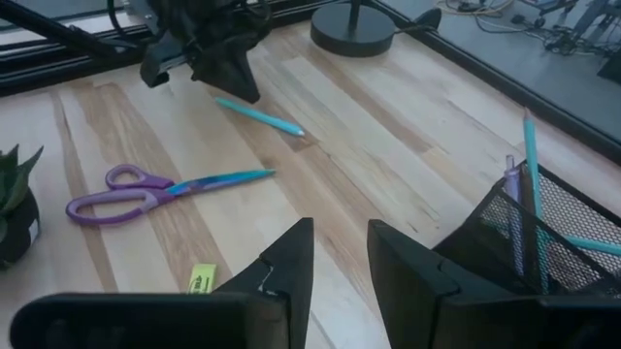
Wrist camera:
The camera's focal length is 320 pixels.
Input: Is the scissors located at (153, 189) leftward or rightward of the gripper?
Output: left
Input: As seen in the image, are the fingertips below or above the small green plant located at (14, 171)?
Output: below
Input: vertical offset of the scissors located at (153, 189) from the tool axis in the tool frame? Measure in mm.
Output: 74 millimeters down
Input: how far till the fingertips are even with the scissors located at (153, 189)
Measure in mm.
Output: 209 millimeters
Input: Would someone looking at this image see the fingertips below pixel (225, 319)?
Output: no
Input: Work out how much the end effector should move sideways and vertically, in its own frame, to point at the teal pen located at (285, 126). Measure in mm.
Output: 46 millimeters left; 29 millimeters down
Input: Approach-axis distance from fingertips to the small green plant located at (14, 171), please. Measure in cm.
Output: 13.6 centimeters
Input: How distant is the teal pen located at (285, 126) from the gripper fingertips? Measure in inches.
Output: 12.6 inches
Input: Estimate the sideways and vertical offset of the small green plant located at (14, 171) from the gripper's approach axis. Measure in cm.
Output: 24.6 centimeters left; 2.7 centimeters down
